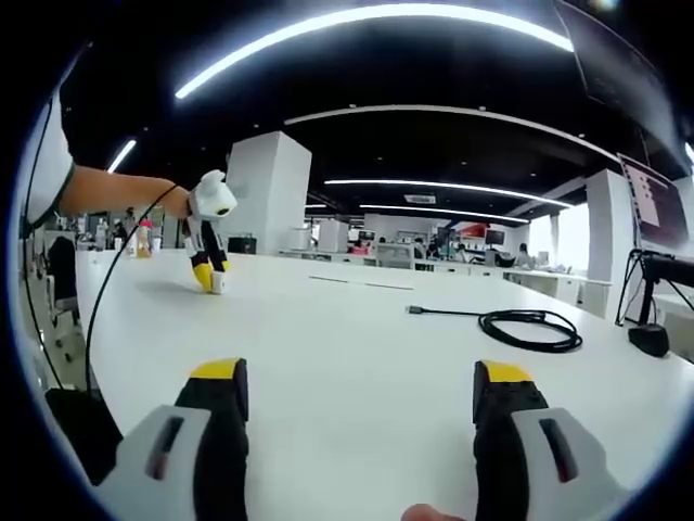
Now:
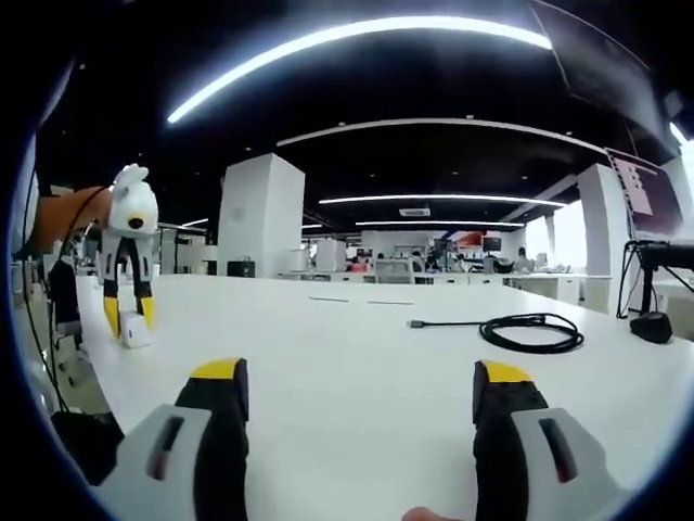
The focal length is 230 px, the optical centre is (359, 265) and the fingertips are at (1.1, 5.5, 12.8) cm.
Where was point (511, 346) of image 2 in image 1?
[510, 341]
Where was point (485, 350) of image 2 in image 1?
[483, 342]
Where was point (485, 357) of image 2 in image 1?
[484, 354]
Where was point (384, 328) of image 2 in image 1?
[383, 312]
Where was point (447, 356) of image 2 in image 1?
[445, 345]
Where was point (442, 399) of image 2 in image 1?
[437, 389]
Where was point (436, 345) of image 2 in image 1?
[435, 334]
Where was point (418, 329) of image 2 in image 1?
[416, 315]
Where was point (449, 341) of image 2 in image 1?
[448, 330]
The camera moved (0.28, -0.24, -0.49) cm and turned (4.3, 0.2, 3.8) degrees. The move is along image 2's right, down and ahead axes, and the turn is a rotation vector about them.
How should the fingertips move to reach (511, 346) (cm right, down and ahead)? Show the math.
In image 1: (510, 341)
Lens distortion: too large to triangulate
Estimated depth ≈ 21.5 cm
Right of the camera ≈ 17.9 cm
Down from the camera ≈ 9.6 cm
Offset = (right, down, depth) - fingertips = (17.9, 9.6, 21.5) - (1.1, 5.5, 12.8) = (16.8, 4.1, 8.7) cm
If I closed now, would that point be between the fingertips? no
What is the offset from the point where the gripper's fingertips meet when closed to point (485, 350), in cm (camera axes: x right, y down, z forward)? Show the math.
In image 1: (483, 342)
Lens distortion: too large to triangulate
Estimated depth ≈ 22.9 cm
Right of the camera ≈ 14.8 cm
Down from the camera ≈ 10.0 cm
Offset = (right, down, depth) - fingertips = (14.8, 10.0, 22.9) - (1.1, 5.5, 12.8) = (13.7, 4.5, 10.1) cm
If I closed now, would that point be between the fingertips? no
